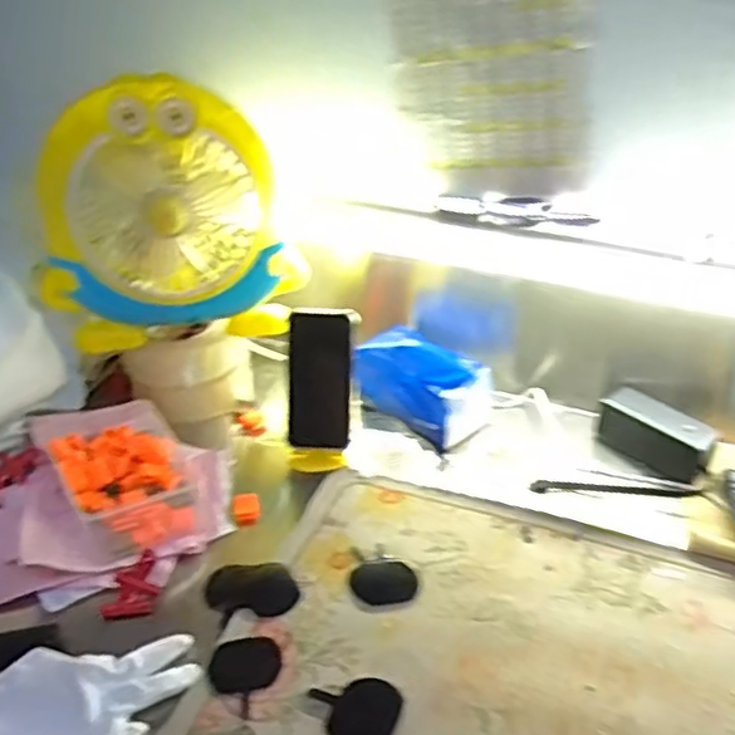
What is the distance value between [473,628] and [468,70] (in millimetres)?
563

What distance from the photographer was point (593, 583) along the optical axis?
671mm

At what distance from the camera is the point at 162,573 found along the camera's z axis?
0.675 meters

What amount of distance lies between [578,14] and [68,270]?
0.575 meters

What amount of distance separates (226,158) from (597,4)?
40.4cm

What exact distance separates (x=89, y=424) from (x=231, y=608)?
11.30 inches

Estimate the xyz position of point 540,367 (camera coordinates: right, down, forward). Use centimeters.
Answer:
(22.5, 0.0, 95.9)

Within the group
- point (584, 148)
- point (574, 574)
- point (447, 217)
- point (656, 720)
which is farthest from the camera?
point (447, 217)

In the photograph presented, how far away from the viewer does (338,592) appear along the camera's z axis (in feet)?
2.160

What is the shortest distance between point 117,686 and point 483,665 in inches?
11.02

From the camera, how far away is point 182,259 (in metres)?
0.852

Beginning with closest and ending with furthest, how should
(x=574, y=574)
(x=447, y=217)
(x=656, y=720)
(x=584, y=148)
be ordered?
(x=656, y=720), (x=574, y=574), (x=584, y=148), (x=447, y=217)

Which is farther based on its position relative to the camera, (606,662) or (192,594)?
(192,594)

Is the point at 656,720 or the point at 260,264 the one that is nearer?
the point at 656,720

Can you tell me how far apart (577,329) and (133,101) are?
0.565 m

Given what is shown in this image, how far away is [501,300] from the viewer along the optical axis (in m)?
0.967

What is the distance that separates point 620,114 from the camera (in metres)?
0.760

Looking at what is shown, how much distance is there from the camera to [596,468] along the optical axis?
33.94 inches

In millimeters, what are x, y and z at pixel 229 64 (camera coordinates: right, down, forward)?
(-168, -372, 950)

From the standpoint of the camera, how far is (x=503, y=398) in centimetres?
91.2

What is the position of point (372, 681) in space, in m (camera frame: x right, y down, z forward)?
(0.004, 0.242, 0.574)

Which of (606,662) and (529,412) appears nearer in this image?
(606,662)

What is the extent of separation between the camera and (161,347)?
0.889 m
